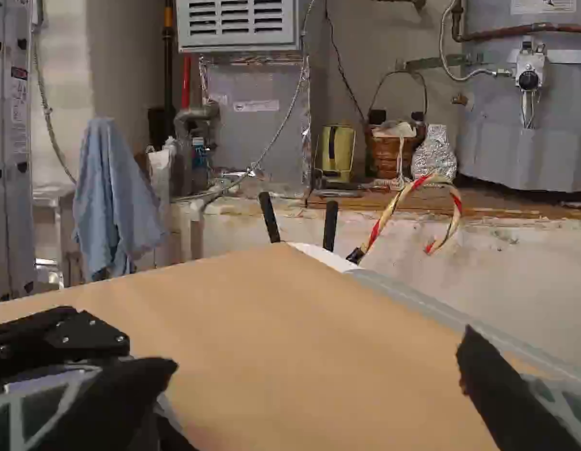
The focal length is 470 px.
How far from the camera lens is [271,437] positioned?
0.813ft

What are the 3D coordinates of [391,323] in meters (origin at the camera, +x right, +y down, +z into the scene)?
(0.079, 0.076, 0.360)

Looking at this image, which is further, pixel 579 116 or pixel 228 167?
pixel 228 167

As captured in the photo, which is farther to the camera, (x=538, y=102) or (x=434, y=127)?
(x=434, y=127)

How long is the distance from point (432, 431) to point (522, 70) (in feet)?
4.254

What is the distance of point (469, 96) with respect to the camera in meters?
1.534

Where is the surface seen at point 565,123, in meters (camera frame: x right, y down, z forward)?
(0.810, -0.305, 1.302)

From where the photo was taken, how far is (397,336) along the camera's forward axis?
1.127 feet

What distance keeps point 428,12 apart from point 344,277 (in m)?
1.744

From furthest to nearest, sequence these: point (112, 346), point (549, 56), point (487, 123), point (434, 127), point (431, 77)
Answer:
point (431, 77) → point (434, 127) → point (487, 123) → point (549, 56) → point (112, 346)

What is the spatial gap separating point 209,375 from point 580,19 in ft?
4.786

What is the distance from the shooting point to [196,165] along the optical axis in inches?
63.15

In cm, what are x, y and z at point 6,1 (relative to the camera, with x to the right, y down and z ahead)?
(-69.0, -54.4, 106.3)

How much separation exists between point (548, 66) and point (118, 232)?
1282mm

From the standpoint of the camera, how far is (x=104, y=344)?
207 mm

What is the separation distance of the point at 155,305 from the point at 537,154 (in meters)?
1.297

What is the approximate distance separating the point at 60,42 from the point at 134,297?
1.282 metres

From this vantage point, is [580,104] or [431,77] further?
[431,77]

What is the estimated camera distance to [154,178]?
146.7 centimetres

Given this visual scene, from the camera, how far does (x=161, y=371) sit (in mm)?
107

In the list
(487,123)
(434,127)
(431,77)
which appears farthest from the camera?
(431,77)

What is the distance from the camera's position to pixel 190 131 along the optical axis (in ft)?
5.187

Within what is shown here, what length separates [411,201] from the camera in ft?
4.627
